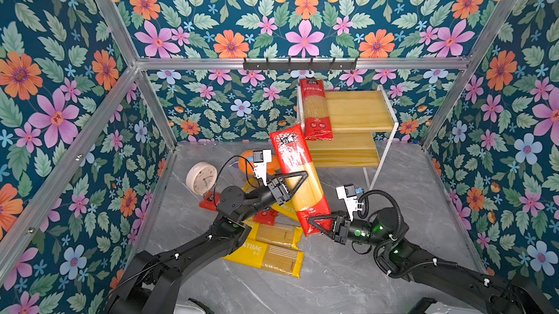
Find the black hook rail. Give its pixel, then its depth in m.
(267, 67), 0.933 m
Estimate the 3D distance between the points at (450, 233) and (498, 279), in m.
0.510
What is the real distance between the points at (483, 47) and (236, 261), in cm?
109.8
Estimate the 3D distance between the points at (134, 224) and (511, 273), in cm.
127.7
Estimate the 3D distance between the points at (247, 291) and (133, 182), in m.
0.585
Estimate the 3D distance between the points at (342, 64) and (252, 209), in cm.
61.1
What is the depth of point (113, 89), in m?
0.847
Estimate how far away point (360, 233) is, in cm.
65.7
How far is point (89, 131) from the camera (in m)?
0.723
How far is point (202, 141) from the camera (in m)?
1.263
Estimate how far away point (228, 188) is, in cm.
60.6
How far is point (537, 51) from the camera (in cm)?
71.5
